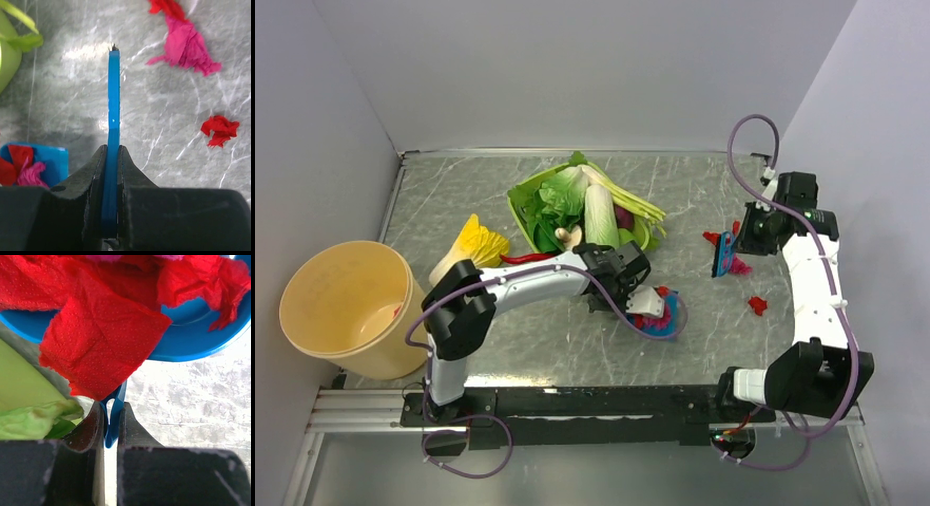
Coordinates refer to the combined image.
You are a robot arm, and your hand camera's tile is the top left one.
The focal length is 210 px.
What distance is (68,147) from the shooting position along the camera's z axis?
377 millimetres

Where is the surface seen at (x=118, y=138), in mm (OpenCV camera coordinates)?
(-5, 8, 137)

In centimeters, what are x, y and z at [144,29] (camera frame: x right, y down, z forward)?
(2.7, -13.6, 28.9)

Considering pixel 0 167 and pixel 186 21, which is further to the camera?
pixel 0 167

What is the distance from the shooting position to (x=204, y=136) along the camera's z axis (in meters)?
0.319

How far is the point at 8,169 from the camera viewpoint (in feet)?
1.037

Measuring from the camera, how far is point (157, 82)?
1.012ft

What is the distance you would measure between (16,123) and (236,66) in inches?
15.01

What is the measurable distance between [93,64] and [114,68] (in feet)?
0.595

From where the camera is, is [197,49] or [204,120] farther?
[204,120]

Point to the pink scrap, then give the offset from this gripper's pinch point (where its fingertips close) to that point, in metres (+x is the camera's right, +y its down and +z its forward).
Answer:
(186,47), offset (0.089, -0.122, 0.125)

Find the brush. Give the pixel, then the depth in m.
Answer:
(113, 104), 0.144 m

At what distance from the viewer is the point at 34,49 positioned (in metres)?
0.332

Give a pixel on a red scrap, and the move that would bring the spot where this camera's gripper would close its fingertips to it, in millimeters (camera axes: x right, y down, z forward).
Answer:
(219, 130), offset (145, -11, 149)

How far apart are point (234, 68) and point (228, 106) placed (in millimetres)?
53

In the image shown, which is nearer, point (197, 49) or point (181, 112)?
point (197, 49)

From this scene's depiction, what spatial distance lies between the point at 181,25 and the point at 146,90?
10.0cm

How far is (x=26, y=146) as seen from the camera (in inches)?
11.86

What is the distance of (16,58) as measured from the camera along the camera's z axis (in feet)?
1.012

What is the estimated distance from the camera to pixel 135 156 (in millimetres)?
354
